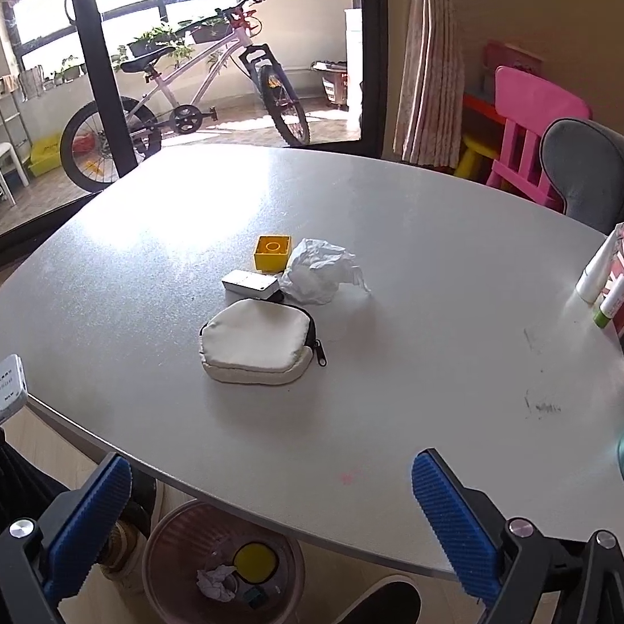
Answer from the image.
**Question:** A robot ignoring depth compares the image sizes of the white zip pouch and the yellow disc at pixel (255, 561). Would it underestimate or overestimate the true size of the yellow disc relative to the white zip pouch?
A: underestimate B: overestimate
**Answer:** A: underestimate

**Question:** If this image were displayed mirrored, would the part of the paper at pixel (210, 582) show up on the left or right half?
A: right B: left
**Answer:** A: right

